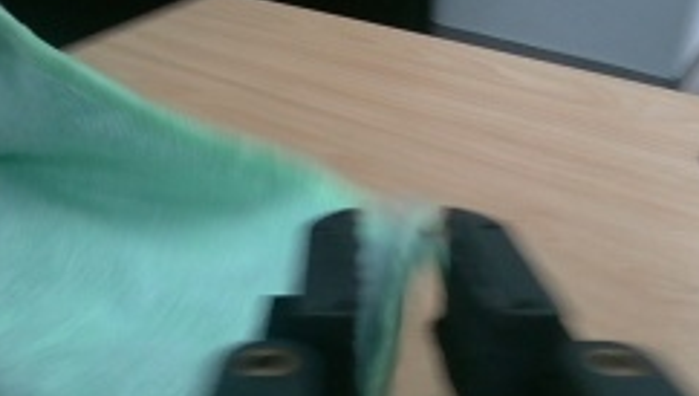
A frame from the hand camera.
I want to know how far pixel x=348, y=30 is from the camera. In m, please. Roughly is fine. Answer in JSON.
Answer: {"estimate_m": 0.60}
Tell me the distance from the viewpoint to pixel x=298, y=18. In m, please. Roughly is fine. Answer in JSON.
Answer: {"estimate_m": 0.63}
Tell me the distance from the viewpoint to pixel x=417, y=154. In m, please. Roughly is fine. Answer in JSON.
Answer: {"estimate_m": 0.42}
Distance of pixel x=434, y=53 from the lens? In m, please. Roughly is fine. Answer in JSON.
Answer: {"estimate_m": 0.55}
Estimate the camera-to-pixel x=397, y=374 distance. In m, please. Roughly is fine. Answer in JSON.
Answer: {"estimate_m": 0.27}
